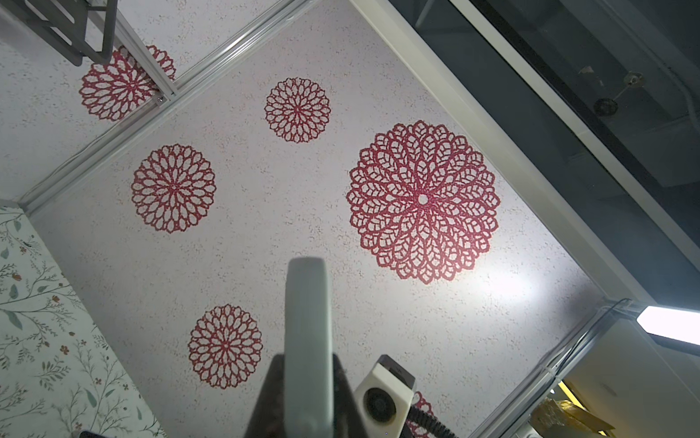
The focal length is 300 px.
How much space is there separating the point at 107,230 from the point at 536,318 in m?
1.044

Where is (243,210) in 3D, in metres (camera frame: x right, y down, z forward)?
(-0.267, -0.020, 0.704)

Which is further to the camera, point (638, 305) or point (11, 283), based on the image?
point (638, 305)

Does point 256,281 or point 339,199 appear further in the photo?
point 339,199

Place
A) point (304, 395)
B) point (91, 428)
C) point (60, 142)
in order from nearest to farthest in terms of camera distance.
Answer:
point (304, 395), point (91, 428), point (60, 142)

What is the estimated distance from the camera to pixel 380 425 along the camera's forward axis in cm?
21.4

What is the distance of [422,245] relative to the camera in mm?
772

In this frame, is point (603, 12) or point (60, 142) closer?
point (60, 142)

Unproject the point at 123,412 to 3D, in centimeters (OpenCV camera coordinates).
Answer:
(-41.2, 33.1, 50.9)

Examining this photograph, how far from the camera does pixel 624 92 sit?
2.046 m

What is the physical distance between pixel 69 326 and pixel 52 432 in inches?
7.43

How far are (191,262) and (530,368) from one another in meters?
0.824

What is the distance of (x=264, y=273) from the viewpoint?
0.701m

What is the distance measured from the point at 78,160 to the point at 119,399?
50.4cm

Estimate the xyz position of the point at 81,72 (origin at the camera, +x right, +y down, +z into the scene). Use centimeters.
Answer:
(-50.7, -25.9, 48.1)

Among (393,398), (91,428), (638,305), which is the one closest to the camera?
(393,398)

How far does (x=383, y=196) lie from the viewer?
2.516 ft

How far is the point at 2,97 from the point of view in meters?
0.409

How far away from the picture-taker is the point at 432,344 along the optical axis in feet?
2.464

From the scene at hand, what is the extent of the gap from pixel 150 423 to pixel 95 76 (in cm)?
64.9

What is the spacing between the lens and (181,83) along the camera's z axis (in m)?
0.678

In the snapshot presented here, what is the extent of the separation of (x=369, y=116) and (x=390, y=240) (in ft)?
0.995

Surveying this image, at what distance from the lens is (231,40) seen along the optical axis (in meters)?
0.705
